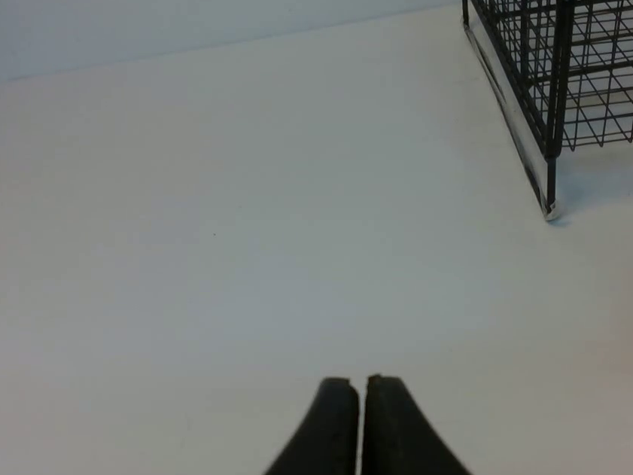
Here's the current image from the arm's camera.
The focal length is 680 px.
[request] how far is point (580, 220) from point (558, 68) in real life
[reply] 8.8 cm.
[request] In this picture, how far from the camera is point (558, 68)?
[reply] 28.4 cm.
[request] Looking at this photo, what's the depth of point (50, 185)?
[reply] 42.9 cm.
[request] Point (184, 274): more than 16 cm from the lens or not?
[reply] Yes.
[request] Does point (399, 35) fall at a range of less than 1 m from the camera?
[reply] Yes.
